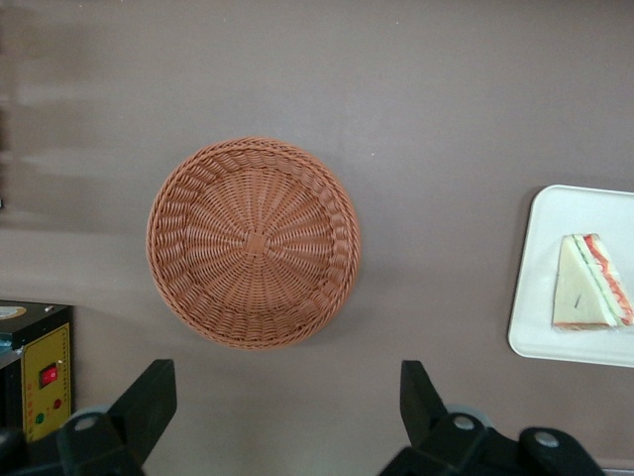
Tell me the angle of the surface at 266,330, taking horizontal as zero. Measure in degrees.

57 degrees

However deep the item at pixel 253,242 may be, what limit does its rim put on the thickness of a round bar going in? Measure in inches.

10.8 inches

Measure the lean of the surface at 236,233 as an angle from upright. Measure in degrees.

90 degrees

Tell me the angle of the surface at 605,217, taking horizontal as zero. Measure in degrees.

1 degree

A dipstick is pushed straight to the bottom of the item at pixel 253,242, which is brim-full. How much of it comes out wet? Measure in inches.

1.7 inches

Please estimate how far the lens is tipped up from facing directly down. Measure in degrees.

7 degrees

